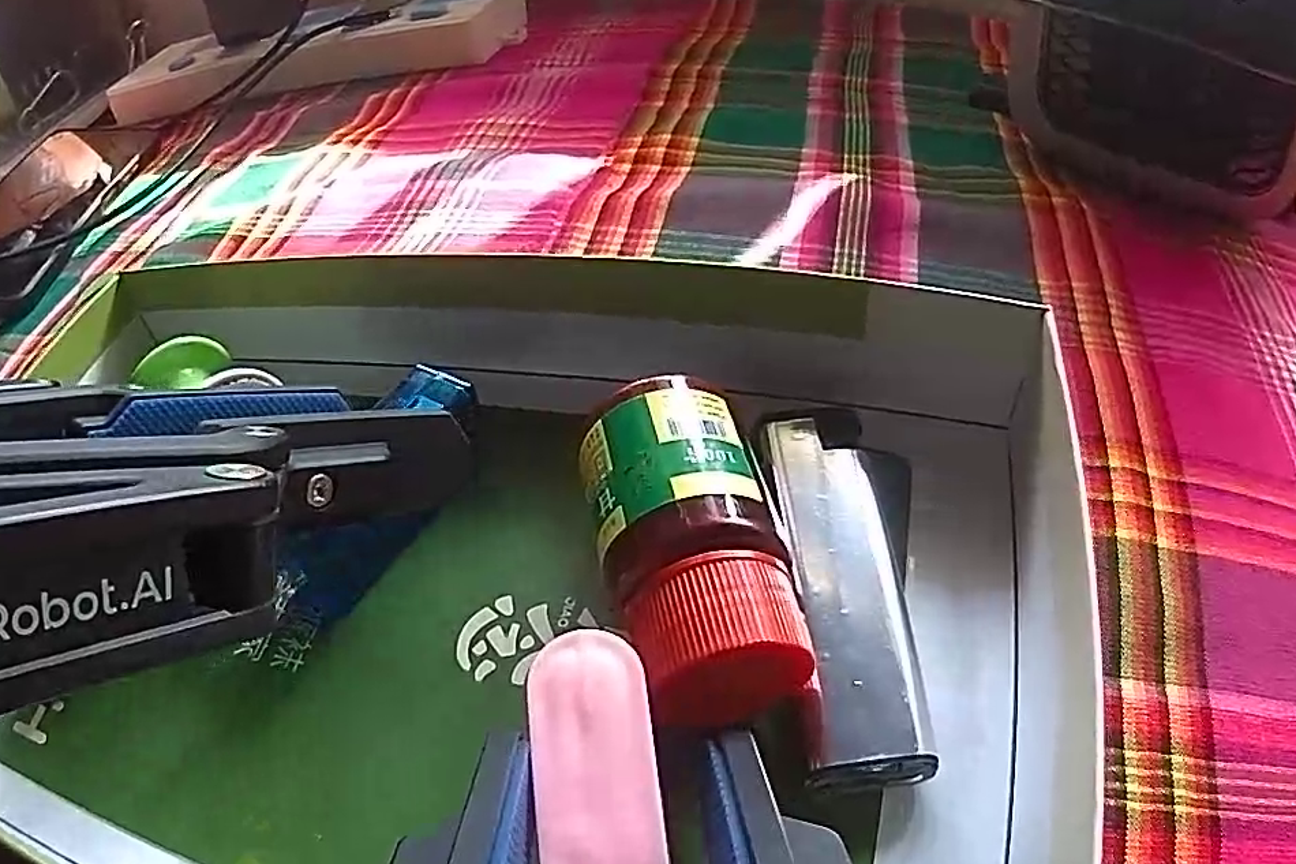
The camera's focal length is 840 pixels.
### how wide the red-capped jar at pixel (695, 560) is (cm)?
3 centimetres

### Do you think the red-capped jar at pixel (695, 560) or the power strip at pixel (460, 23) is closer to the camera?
the red-capped jar

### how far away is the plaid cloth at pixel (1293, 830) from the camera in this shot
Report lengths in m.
0.11 metres

